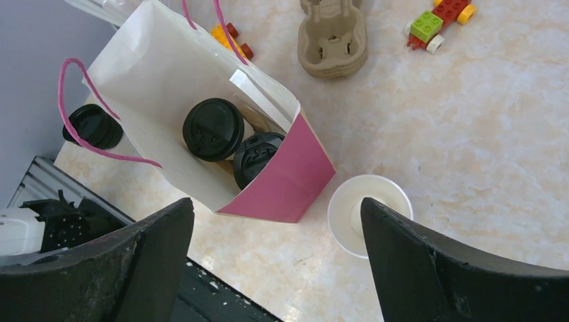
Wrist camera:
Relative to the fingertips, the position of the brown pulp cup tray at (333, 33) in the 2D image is higher.
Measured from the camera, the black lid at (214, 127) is 39.6 centimetres away.
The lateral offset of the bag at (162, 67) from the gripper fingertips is 14.2 centimetres left.
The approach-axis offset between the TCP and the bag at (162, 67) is 23.2 centimetres.
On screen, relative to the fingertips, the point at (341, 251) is lower.
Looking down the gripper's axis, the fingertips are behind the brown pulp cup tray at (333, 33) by 39.4 centimetres.
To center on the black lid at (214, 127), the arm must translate left.
